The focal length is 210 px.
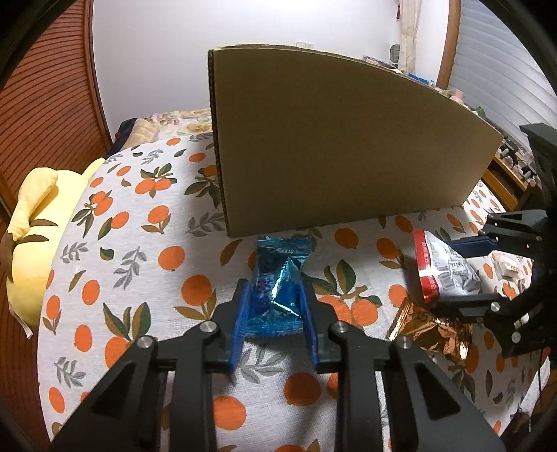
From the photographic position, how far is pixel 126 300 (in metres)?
0.11

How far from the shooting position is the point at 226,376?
0.09 metres

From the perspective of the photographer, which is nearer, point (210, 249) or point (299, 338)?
point (299, 338)

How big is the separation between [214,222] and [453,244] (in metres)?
0.20

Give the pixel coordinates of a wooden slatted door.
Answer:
(45, 114)

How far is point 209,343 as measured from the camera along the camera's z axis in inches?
2.73

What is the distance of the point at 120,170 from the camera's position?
8.06 inches

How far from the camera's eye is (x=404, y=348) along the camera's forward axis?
0.06 metres

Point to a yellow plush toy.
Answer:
(35, 222)

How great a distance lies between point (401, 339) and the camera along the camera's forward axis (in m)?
0.06

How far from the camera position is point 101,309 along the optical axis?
0.10m

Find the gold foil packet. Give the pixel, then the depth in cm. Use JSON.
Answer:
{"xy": [428, 327], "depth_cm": 10.2}

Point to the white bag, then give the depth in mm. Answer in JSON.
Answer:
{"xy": [442, 267], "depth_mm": 115}

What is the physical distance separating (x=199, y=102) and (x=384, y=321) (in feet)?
6.76

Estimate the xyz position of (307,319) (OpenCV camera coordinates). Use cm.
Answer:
(1.3, 3.8, 8.5)

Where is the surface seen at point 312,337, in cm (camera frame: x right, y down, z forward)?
(1.4, 4.1, 7.5)

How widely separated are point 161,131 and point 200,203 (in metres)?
0.93

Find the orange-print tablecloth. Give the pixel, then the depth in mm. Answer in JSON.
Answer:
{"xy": [121, 216], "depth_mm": 158}

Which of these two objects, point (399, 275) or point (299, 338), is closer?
point (299, 338)

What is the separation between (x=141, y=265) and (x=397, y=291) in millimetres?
184

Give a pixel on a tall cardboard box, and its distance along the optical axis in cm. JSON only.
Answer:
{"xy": [342, 146], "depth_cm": 10.8}

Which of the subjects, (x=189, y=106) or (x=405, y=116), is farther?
(x=189, y=106)

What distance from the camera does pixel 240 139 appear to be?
94 mm
